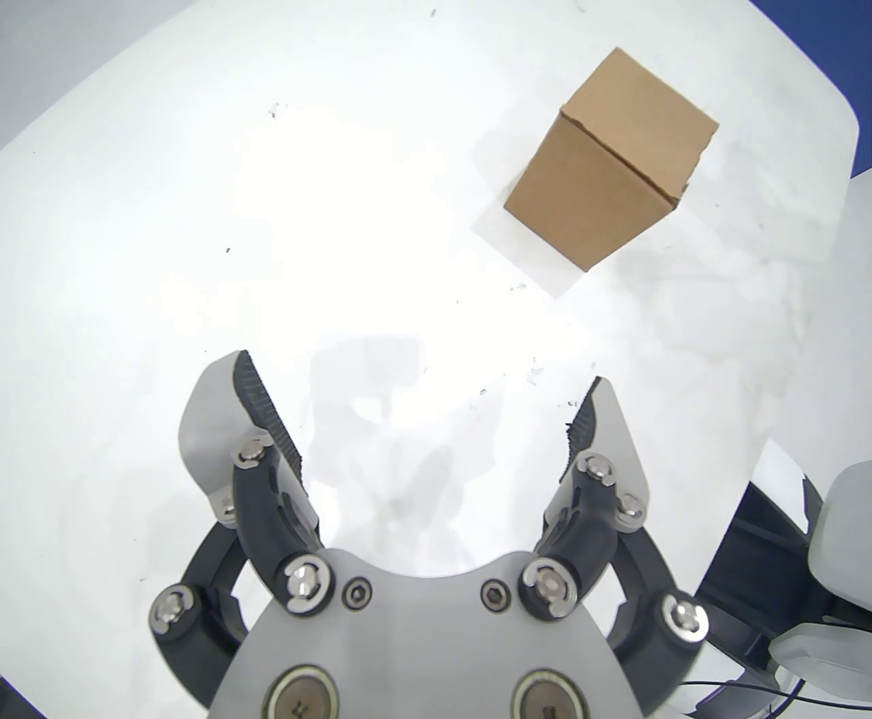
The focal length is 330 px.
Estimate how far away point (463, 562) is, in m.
0.201
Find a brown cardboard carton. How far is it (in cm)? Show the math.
Pixel: (613, 165)
Endpoints: (554, 121), (669, 211)
Apparent size = √((669 - 554)² + (211 - 121)²) = 146 px
Physical size ≈ 8.0 cm
Depth = focal length · physical size / apparent size = 330 · 8.0 / 146 = 18.1 cm
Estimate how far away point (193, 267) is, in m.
0.202
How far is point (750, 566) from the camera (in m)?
0.537
